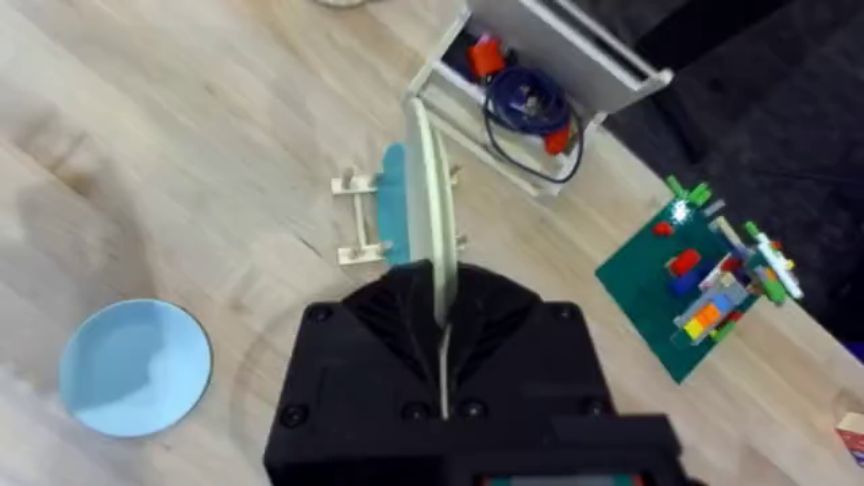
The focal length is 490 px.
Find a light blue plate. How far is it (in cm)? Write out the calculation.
Location: (137, 362)
Edge pixels: (135, 300), (135, 436)
Size in pixels = 436 - 300 = 136 px
True size: about 11.4 cm
Distance from the camera = focal length * true size / size in pixels = 490 * 11.4 / 136 = 41.1 cm
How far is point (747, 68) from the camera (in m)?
1.865
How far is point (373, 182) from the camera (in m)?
0.478
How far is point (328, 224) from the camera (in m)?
0.483
